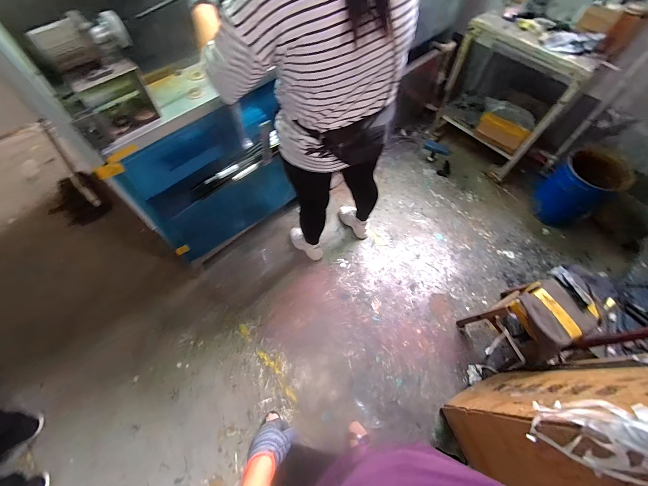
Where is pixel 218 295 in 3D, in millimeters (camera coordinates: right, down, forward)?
(-540, 270, 1432)

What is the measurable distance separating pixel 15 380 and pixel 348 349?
4.449 feet

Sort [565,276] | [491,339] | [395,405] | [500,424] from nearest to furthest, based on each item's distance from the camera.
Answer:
[500,424], [565,276], [395,405], [491,339]

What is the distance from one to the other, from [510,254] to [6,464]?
2354 millimetres

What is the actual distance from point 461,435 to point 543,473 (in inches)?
14.33

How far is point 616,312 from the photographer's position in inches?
49.06

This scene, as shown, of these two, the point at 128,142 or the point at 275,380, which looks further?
the point at 275,380

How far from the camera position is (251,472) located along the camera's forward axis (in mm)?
444

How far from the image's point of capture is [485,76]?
1740 mm

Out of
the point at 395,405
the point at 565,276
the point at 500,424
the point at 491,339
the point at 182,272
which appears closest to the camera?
the point at 500,424

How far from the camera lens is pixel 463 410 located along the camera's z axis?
3.310ft

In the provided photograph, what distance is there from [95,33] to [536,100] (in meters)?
2.119

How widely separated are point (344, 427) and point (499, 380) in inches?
26.62

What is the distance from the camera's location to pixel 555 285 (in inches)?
41.03

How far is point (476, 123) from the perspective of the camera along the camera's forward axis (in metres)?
1.714

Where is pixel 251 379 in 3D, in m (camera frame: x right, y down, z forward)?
(-0.315, 0.596, 1.219)

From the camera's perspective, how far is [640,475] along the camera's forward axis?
1.584ft

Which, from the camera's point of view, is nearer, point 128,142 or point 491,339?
point 128,142

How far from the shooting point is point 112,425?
3.624ft

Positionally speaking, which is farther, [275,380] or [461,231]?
[461,231]

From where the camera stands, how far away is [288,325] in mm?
1349

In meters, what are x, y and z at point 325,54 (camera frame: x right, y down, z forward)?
(0.004, -0.398, 0.591)

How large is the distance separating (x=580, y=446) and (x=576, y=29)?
1615 millimetres
